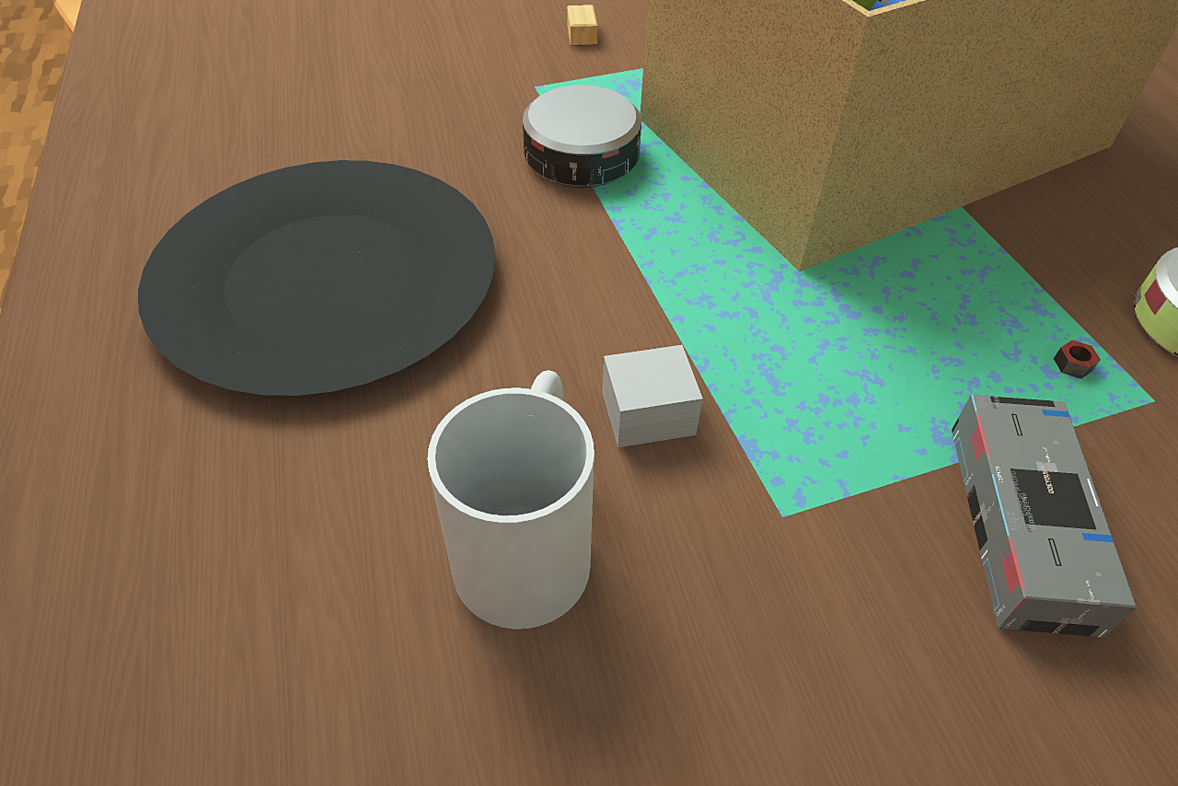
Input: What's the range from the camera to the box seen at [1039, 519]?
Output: 40.5 cm
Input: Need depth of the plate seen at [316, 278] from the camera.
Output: 54.5 cm
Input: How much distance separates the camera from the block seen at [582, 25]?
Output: 73.0 cm
